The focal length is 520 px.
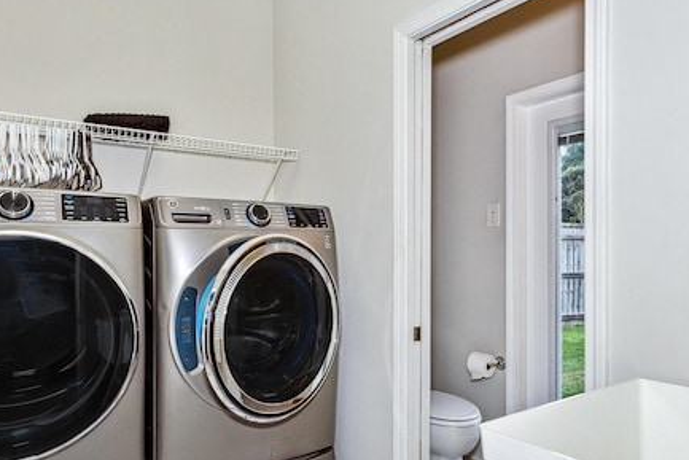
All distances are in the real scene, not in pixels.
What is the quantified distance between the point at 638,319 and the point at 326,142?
1.51 metres

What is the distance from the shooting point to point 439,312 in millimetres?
3032

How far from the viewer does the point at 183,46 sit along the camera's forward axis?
2.54m

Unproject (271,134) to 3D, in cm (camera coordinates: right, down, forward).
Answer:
(-39, -51, 280)

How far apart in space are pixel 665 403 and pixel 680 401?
3 cm

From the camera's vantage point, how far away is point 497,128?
2745mm

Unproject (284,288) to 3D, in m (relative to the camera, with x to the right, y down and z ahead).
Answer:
(-0.22, 0.21, 1.87)

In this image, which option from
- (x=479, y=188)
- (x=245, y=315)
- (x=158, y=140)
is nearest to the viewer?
(x=245, y=315)

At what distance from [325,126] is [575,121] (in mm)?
1206

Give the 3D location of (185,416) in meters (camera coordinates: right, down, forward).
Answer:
(-0.50, 0.59, 1.64)

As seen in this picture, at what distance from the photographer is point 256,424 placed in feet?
5.81

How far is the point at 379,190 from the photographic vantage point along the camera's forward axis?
2.04m

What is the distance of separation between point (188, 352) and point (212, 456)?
36 cm

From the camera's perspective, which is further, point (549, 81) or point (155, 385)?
point (549, 81)

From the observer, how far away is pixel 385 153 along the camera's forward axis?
78.8 inches

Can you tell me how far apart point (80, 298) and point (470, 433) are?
172 cm

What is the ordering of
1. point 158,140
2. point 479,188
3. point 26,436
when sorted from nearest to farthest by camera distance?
point 26,436, point 158,140, point 479,188

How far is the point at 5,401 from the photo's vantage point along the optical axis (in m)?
1.40

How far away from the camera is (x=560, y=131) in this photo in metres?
2.60

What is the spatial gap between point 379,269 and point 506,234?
0.94 metres

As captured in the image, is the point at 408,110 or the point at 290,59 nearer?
the point at 408,110

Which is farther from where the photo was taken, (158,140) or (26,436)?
(158,140)

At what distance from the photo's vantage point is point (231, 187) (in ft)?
8.68
